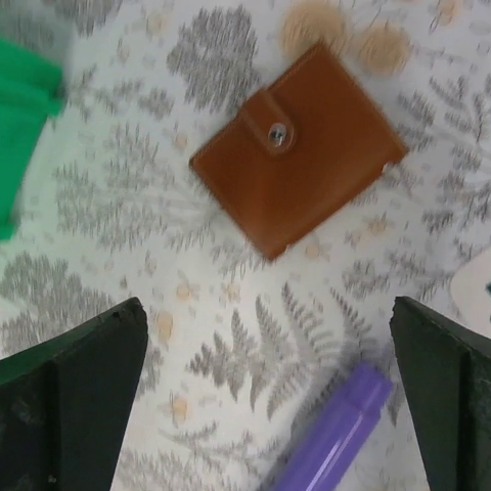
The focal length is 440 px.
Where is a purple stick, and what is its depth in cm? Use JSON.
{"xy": [319, 462], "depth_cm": 26.1}
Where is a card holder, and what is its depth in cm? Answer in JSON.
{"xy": [307, 145], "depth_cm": 24.8}
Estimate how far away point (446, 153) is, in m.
0.26
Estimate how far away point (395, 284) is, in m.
0.27
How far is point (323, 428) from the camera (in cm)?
26.4
